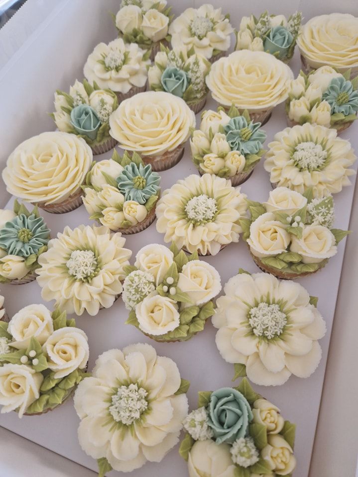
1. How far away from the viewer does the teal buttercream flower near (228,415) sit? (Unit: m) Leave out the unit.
0.328
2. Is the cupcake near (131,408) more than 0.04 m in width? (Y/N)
Y.
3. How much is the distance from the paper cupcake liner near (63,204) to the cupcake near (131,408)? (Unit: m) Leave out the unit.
0.188
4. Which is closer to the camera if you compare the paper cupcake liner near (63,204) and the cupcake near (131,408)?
cupcake
